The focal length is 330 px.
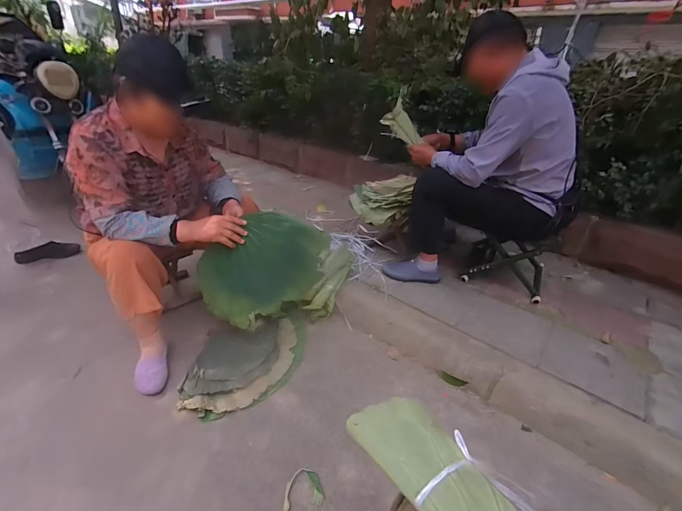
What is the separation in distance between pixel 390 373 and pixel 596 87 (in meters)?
1.771

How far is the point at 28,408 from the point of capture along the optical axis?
39.19 inches

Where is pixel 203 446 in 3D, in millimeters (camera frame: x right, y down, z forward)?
(-385, 537, 921)

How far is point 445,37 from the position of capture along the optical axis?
1.983 m

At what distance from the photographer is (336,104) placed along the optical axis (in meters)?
2.247

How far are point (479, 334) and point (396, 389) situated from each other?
1.344 feet

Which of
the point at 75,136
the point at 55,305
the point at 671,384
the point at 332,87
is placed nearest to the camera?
the point at 75,136

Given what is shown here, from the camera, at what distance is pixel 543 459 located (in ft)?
3.085

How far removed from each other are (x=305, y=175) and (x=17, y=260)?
190.7 centimetres

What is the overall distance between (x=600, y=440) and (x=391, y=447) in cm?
89.1

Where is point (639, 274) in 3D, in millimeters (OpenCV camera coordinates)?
(1420, 88, 1562)

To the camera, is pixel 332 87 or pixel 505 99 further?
pixel 332 87

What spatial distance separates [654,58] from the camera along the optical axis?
61.64 inches

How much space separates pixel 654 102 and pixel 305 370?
5.937 feet

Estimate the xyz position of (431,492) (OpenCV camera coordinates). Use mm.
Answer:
(105, 274, 379)

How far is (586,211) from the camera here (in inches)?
66.09

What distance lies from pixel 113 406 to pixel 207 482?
1.315 feet

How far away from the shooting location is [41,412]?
38.74 inches

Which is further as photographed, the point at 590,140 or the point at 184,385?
the point at 590,140

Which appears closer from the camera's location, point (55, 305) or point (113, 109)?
point (113, 109)

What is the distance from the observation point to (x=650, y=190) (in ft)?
4.790

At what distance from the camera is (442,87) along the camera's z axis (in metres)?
1.823

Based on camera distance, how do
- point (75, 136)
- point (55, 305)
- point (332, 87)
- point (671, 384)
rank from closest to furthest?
1. point (75, 136)
2. point (671, 384)
3. point (55, 305)
4. point (332, 87)
